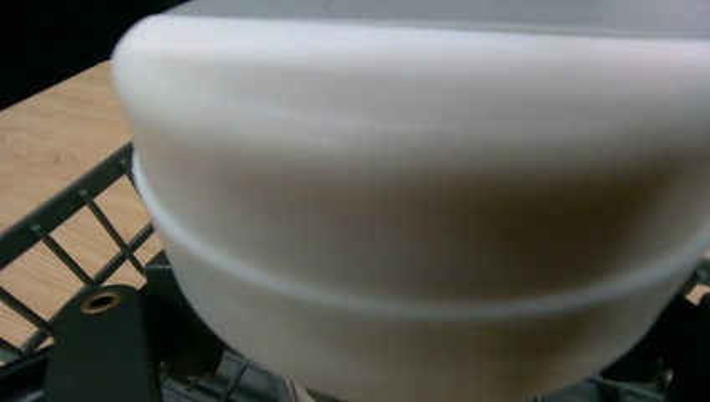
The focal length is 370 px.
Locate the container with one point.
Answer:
[419, 208]

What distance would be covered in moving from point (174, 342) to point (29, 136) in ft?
1.337

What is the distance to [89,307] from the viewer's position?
67 mm

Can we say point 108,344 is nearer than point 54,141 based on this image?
Yes

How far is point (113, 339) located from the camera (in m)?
0.060

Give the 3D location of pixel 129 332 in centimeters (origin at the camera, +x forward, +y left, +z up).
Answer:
(6.1, 3.8, -2.2)

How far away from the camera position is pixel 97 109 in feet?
1.283

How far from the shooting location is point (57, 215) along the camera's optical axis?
0.134 meters

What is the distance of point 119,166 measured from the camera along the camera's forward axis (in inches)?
6.05

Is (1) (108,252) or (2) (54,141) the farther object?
(2) (54,141)

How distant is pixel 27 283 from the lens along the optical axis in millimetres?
228

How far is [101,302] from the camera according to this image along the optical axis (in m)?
0.069

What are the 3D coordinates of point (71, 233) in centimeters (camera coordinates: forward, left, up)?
(25.8, 20.2, -2.4)

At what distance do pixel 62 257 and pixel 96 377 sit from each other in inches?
4.37

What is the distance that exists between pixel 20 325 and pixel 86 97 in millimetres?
301

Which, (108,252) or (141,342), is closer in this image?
(141,342)

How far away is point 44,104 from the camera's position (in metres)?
0.403
